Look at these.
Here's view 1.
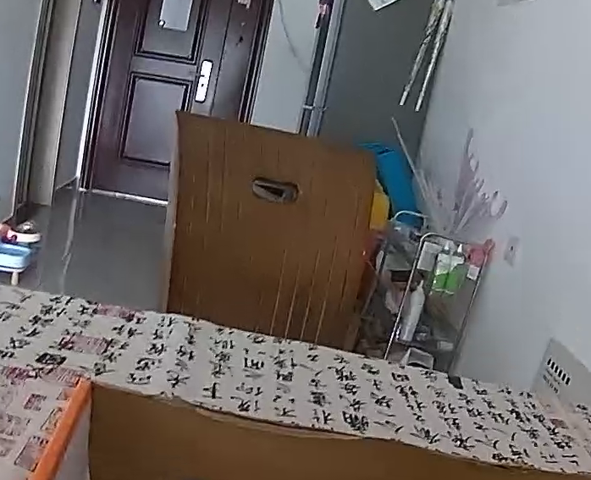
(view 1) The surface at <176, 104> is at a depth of 4.63 m.
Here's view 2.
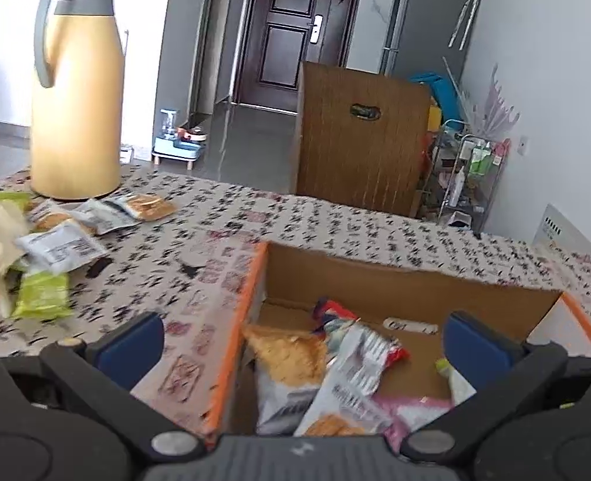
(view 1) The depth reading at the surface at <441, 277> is 1.97 m.
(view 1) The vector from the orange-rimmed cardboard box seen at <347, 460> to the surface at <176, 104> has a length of 4.54 m.
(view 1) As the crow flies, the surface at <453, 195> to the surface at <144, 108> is 2.83 m.
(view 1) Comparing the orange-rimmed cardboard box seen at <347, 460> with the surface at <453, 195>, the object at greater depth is the surface at <453, 195>.
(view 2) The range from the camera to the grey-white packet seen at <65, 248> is 0.39 m.
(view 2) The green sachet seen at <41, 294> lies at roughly 0.35 m from the camera.
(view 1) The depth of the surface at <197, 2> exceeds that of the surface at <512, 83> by 2.34 m.
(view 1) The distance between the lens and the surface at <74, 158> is 4.36 m.
